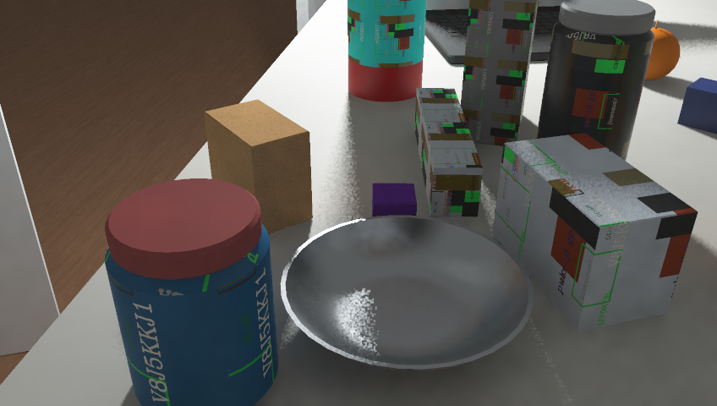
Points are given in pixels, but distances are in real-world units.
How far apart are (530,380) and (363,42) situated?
45.4 centimetres

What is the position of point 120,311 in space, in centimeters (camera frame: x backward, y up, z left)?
(-31.8, -5.2, 11.5)

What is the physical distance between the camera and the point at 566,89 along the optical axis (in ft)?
1.69

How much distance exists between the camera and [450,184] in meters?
0.51

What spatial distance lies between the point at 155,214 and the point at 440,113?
341 mm

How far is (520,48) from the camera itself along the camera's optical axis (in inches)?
23.43

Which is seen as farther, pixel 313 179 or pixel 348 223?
pixel 313 179

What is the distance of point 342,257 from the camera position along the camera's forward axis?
45.7 cm

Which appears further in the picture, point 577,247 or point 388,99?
point 388,99

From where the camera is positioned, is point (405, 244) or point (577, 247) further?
point (405, 244)

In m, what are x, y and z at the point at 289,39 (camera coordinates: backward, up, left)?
(-3.799, 0.946, 0.398)

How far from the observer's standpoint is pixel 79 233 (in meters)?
2.00

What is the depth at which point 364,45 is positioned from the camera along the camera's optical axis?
722 millimetres

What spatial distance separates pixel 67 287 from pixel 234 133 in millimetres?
1485

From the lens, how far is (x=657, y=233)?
0.39 meters

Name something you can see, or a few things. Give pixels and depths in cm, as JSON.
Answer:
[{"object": "box", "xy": [263, 160], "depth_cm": 47.4}]

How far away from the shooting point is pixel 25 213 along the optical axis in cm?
138.7

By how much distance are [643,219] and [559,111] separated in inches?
6.74
